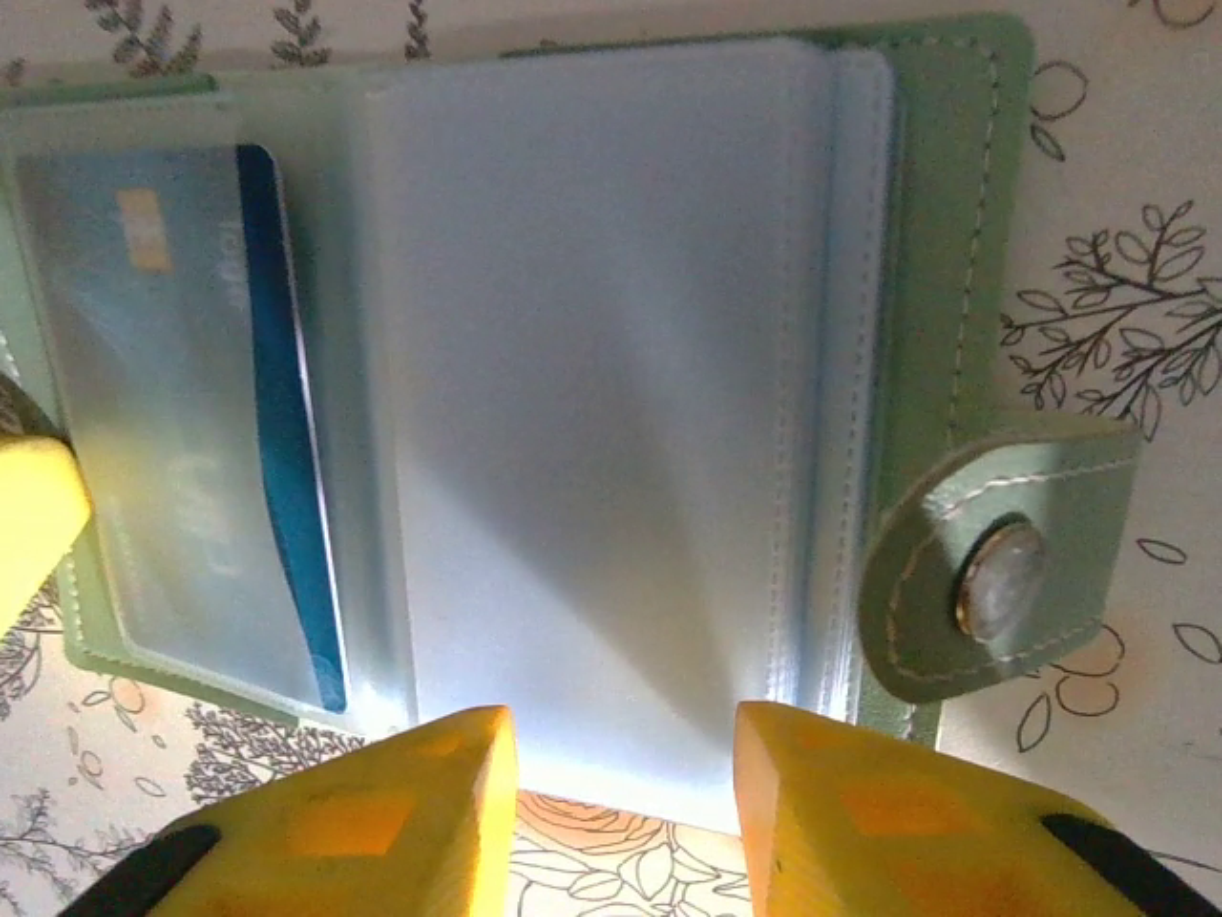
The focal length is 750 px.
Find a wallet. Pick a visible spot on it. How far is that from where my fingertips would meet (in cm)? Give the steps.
Where the fingertips would meet: pixel (626, 742), depth ≈ 9.3 cm
Wallet: pixel (592, 421), depth ≈ 9.8 cm
Ahead = object depth − fingertip depth = 9.8 − 9.3 = 0.5 cm
Right of the fingertips ≈ -0.4 cm
Down from the fingertips ≈ -4.0 cm
Total distance = √(ahead² + right² + down²) = √(0.5² + (-0.4)² + (-4.0)²) = 4.1 cm
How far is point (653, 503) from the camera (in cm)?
9.8
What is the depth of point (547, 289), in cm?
9.5
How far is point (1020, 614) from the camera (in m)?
0.082
